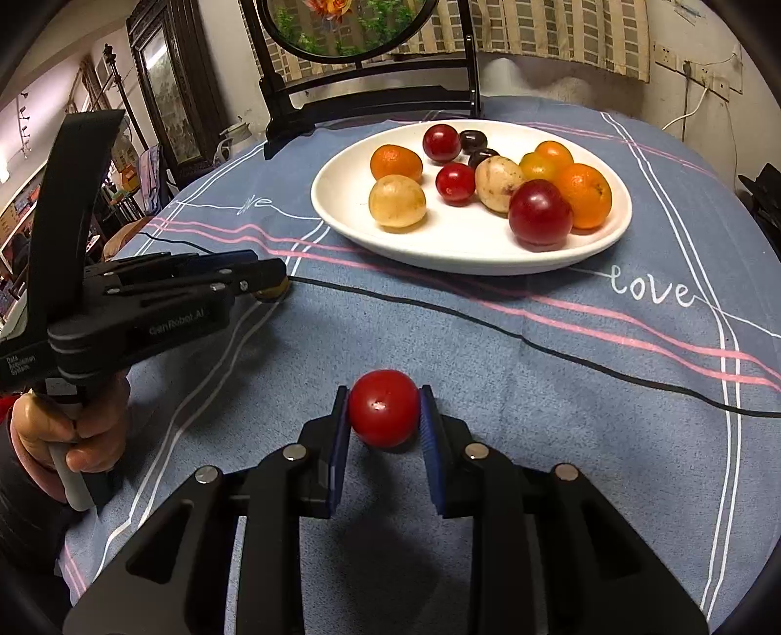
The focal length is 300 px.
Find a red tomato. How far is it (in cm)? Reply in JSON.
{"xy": [383, 407], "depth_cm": 10.3}
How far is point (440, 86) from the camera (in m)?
0.331
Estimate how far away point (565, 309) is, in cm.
14.3
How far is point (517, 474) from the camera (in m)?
0.065
